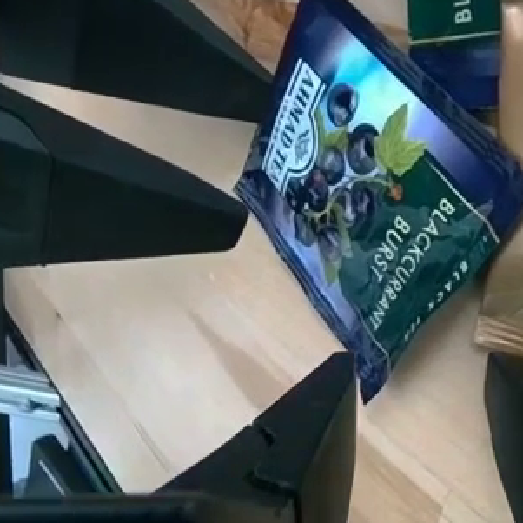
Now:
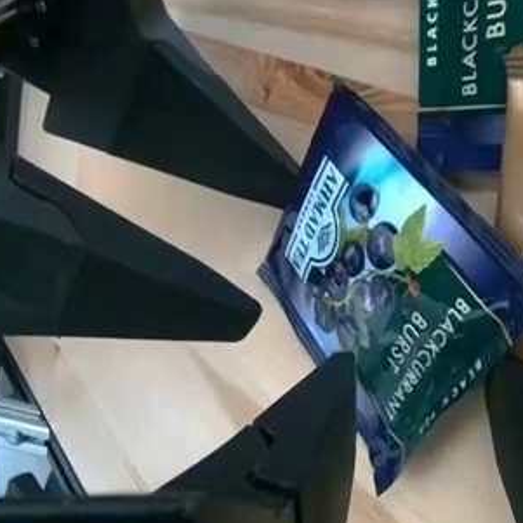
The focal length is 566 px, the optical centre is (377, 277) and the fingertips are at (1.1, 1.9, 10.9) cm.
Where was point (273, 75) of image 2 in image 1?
[251, 14]
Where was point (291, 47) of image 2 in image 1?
out of view
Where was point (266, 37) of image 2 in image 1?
out of view
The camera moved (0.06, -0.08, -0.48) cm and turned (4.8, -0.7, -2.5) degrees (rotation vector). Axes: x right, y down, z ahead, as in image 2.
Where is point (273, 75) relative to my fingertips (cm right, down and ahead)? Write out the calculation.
Same point in image 1: (251, 14)
Lens distortion: small
With the camera's turn undone = (251, 14) rotated by (-4.8, 0.7, 2.5) degrees = (273, 65)
Parallax in y = 65 - 75 = -10 px
Pixels from centre = 65 - 277 = -212 px
Depth = (focal length · move down - pixels from centre · move ahead) / parallax = (566 · (-0.08) - (-212) · (-0.48)) / (-10) = (-45.28 - 101.76) / (-10) = -147.04 / (-10) = 14.7 cm
Right of the camera = (x - centre x) · depth / focal length = (273 - 377) · 14.7 / 566 = -2.7 cm
Down from the camera = (y - centre y) · depth / focal length = (75 - 277) · 14.7 / 566 = -5.2 cm
From the fingertips = (right, down, depth) - fingertips = (-2.7, -5.2, 14.7) - (1.1, 1.9, 10.9) = (-3.8, -7.1, 3.8) cm
Between the fingers? no
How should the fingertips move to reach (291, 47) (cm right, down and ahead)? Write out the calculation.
Same point in image 1: out of view, so can't triangulate
Depth by eye ≈ 13.8 cm
Right of the camera = (x - centre x) · depth / focal length = (291 - 377) · 13.8 / 566 = -2.1 cm
Down from the camera = (y - centre y) · depth / focal length = (47 - 277) · 13.8 / 566 = -5.6 cm
From the fingertips = (right, down, depth) - fingertips = (-2.1, -5.6, 13.8) - (1.1, 1.9, 10.9) = (-3.2, -7.5, 2.9) cm
Between the fingers? no
